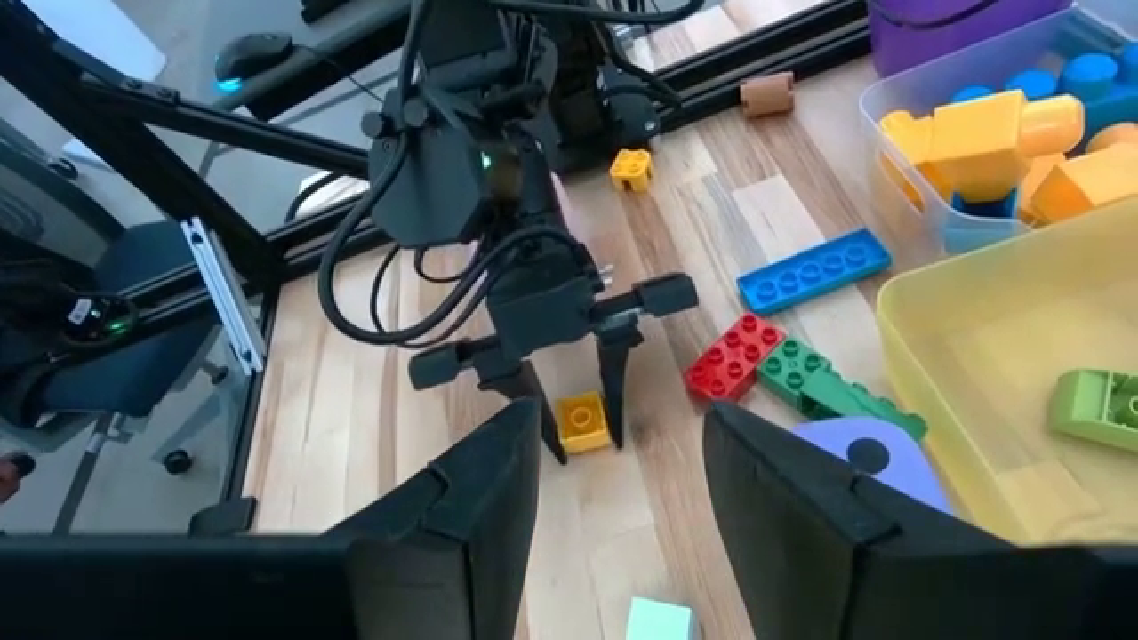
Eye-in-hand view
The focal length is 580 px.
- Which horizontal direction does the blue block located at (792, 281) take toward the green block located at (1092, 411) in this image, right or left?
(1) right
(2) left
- (1) right
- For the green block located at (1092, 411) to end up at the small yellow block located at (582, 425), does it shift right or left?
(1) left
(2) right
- (1) left
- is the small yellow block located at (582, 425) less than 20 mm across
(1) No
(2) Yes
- (1) No
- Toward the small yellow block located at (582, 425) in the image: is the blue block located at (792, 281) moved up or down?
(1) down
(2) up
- (1) down
